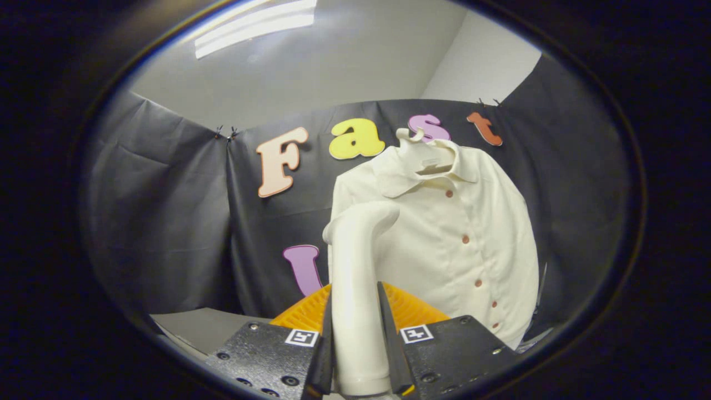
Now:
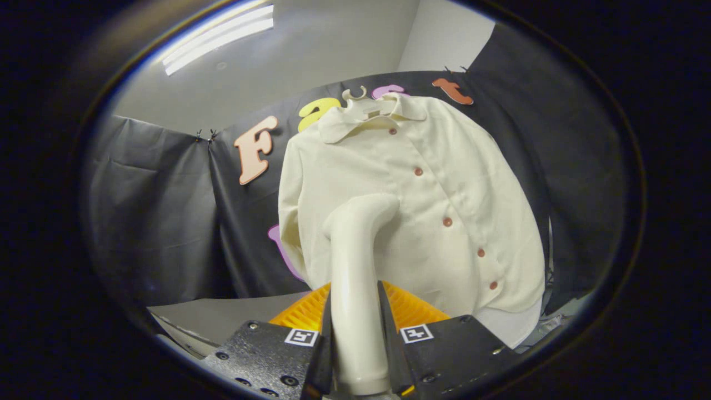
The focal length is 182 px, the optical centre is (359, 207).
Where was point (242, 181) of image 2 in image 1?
[261, 193]
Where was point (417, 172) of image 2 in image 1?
[465, 240]
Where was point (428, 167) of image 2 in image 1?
[474, 236]
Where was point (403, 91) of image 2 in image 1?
[439, 124]
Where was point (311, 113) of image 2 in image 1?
[345, 133]
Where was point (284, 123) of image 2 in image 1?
[314, 138]
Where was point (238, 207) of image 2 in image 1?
[252, 219]
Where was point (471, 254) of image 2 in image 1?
[488, 306]
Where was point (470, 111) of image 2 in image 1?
[497, 153]
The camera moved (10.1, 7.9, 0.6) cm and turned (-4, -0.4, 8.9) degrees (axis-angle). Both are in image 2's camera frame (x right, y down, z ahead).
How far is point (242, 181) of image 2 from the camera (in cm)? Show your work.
Match in image 1: (261, 193)
Lens distortion: too large to triangulate
Estimated depth ≈ 66.4 cm
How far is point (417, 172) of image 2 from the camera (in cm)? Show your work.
Match in image 1: (465, 240)
Lens distortion: too large to triangulate
Estimated depth ≈ 27.4 cm
